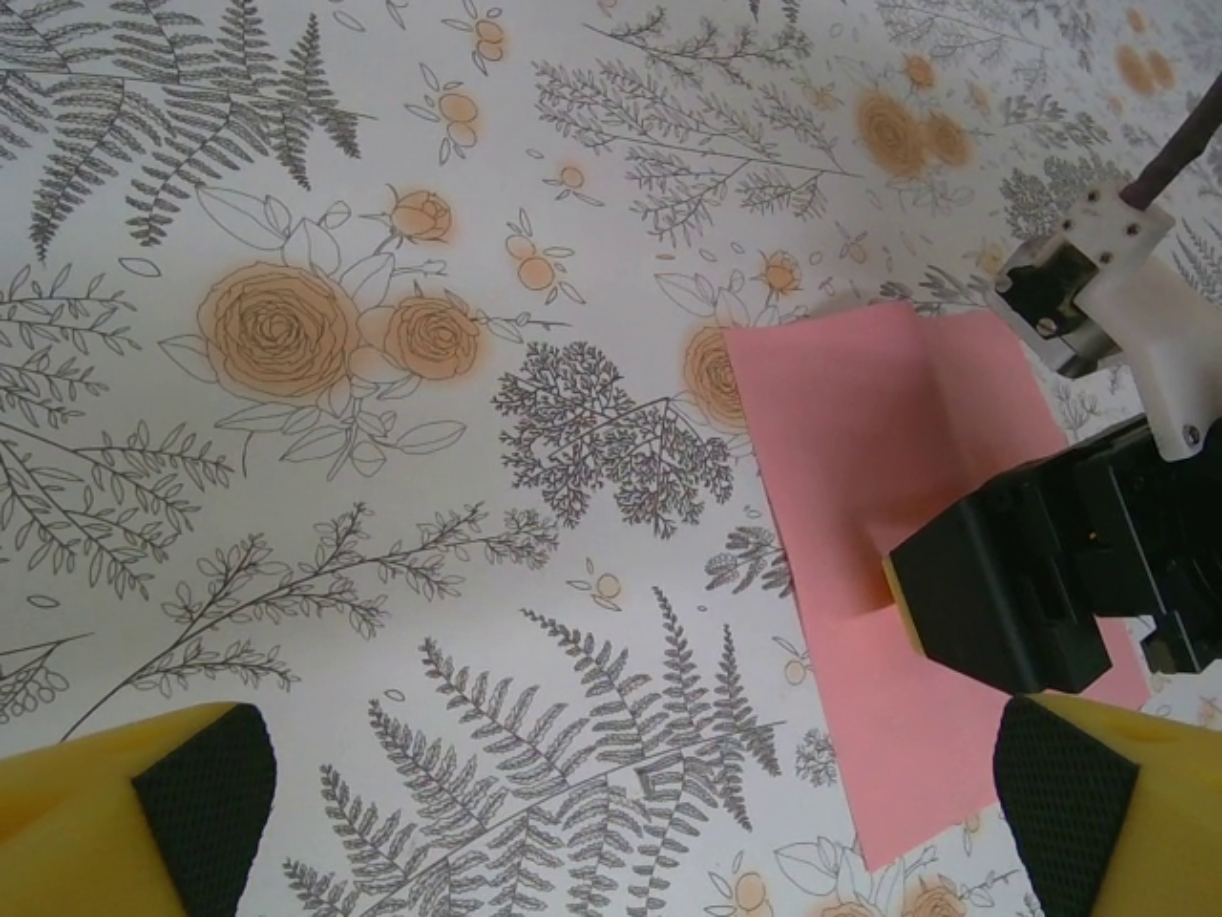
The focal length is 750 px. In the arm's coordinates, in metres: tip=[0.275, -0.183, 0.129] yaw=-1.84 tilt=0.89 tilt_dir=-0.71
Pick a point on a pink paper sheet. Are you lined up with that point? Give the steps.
Pink paper sheet: pixel (884, 411)
Spot straight below the gripper: (421, 723)
Gap right in the image ≈ 0.176 m
Gap up in the image ≈ 0.116 m
Image right, in the arm's axes = (cos(yaw), sin(yaw)) = (cos(-1.84), sin(-1.84)) = (-0.266, -0.964)
Image up, in the arm's axes = (-sin(yaw), cos(yaw)) = (0.964, -0.266)
Move = gap right × image right + gap up × image up = 0.176 × (-0.266, -0.964) + 0.116 × (0.964, -0.266) = (0.065, -0.201) m
New position = tip + move = (0.275, -0.183) + (0.065, -0.201) = (0.340, -0.384) m
Length of the move = √(0.065² + (-0.201)²) = 0.211 m
Lined up (within 0.02 m)? 0.211 ≥ 0.02, so no
